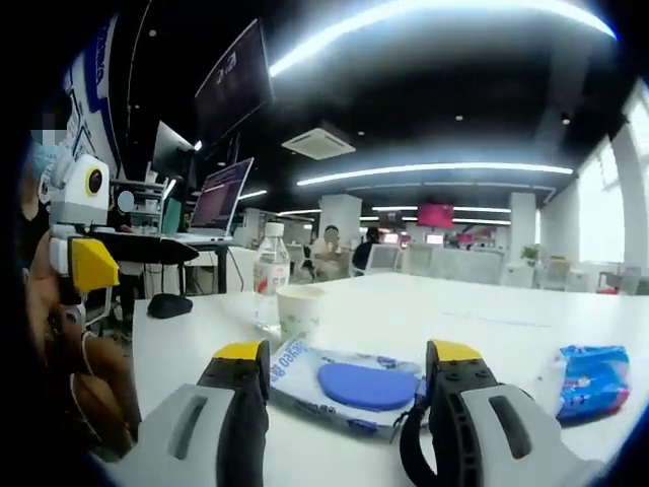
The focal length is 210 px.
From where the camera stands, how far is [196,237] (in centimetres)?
46.8

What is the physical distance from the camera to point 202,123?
684 millimetres

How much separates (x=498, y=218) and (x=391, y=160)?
3100mm

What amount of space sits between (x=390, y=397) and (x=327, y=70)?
260.6 centimetres

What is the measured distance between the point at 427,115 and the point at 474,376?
317.7 cm

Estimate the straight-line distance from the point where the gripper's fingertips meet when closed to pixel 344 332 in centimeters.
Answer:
24.5

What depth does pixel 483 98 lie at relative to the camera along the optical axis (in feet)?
5.659

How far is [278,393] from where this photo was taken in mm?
156

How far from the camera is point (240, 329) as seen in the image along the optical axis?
12.21 inches

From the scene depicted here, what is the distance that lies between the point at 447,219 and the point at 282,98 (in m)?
3.019

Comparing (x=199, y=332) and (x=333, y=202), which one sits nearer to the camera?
(x=199, y=332)

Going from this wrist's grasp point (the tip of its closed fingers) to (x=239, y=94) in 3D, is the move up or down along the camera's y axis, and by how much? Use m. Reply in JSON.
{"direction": "up", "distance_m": 0.532}

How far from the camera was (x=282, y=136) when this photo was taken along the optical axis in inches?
129.51

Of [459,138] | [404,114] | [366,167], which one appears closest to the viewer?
[404,114]

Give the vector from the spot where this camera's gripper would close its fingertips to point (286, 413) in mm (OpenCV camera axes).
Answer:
(-64, 93, 18)

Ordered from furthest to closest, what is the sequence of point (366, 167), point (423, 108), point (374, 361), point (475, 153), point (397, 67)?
point (366, 167), point (475, 153), point (423, 108), point (397, 67), point (374, 361)

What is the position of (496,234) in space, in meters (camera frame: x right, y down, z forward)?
(3.769, -0.316, 4.425)

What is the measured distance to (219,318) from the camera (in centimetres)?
33.5

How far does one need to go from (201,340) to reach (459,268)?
1.400 m

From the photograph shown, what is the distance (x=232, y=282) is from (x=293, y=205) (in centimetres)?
337.5

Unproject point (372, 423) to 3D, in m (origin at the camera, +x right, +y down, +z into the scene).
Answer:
(0.021, 0.135, 0.124)

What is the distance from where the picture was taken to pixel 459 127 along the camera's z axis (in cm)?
248.7

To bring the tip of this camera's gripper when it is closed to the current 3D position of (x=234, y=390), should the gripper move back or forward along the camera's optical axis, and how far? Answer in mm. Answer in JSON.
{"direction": "back", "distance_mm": 72}

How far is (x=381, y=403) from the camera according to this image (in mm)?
152

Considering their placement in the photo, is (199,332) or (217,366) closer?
(217,366)

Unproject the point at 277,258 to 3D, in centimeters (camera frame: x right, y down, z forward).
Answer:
(-10.5, 1.7, 32.4)

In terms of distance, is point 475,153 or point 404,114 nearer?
point 404,114
